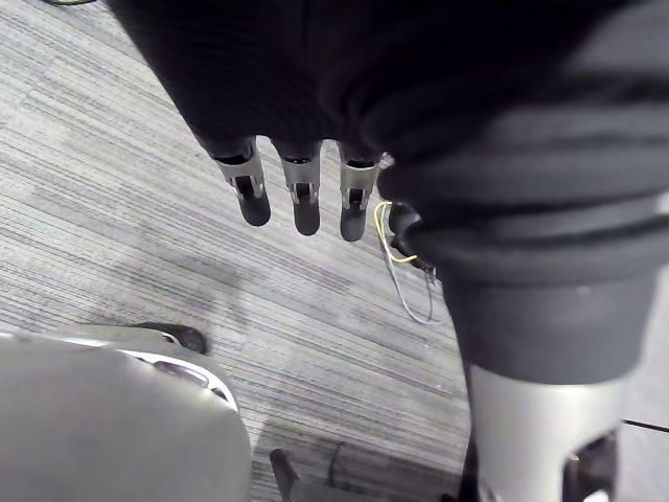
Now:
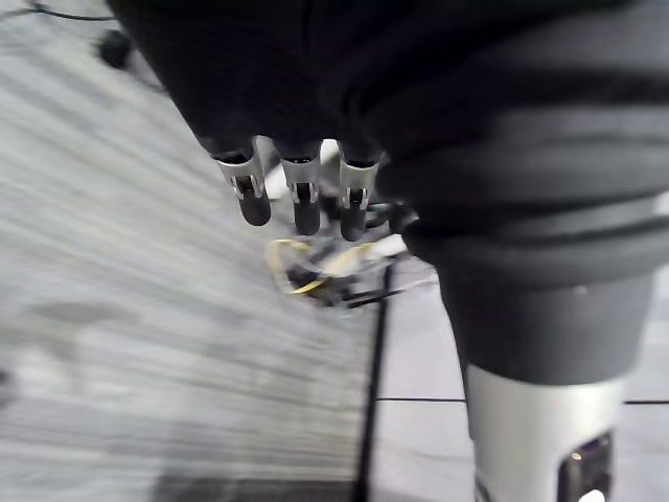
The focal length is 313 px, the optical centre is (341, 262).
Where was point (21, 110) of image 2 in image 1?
[108, 76]
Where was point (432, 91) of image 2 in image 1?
on the gripper
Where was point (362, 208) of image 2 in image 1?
on the gripper
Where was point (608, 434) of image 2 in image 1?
on the gripper
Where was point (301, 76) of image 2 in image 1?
on the gripper
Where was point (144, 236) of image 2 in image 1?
hidden
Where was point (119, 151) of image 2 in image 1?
hidden
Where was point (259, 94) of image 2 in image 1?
on the gripper
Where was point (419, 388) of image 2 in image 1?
hidden
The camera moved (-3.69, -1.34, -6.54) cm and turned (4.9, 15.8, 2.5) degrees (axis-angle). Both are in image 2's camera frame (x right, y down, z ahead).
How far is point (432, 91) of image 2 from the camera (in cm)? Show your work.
Same point in image 1: it moves with the camera, so can't triangulate
Estimated depth ≈ 4.6 cm
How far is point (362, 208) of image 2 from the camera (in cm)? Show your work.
Same point in image 1: it moves with the camera, so can't triangulate
Estimated depth ≈ 15.4 cm
